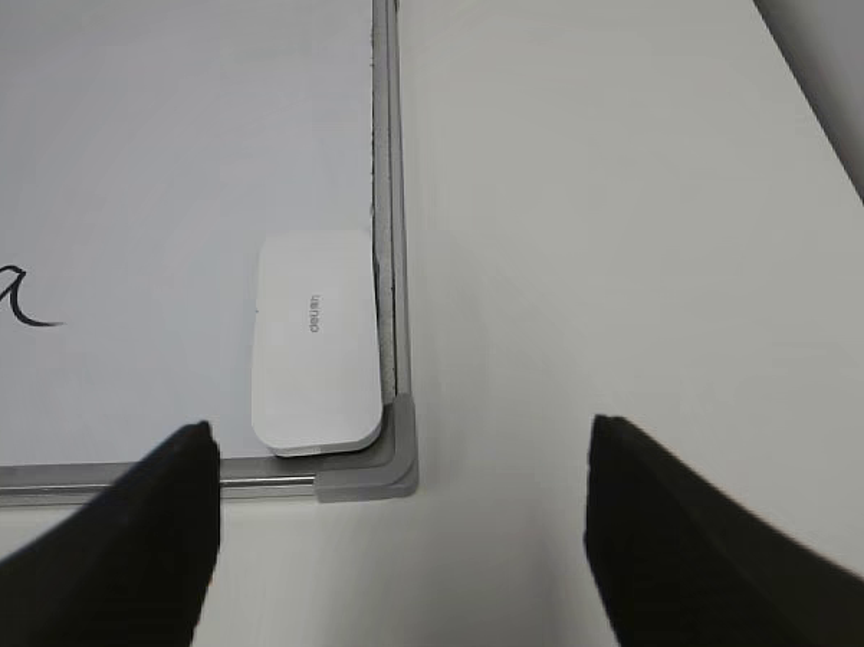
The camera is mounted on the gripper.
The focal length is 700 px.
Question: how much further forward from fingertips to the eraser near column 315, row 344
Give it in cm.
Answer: about 17.9 cm

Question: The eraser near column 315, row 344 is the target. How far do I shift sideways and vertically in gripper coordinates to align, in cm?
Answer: 3.4 cm left, 6.5 cm down

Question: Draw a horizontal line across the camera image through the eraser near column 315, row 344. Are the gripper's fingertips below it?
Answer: yes

